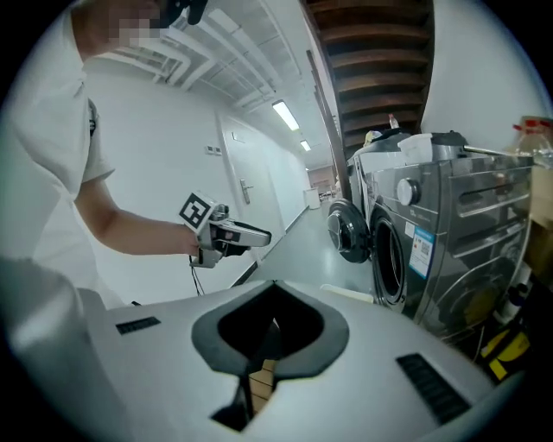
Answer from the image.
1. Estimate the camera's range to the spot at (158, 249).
Close to 22.9 cm.
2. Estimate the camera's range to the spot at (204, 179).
Close to 115.6 cm.
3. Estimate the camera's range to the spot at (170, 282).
Close to 71.7 cm.
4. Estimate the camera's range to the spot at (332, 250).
Close to 164.4 cm.
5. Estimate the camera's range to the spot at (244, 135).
Close to 190.7 cm.
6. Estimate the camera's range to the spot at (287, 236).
Close to 258.8 cm.
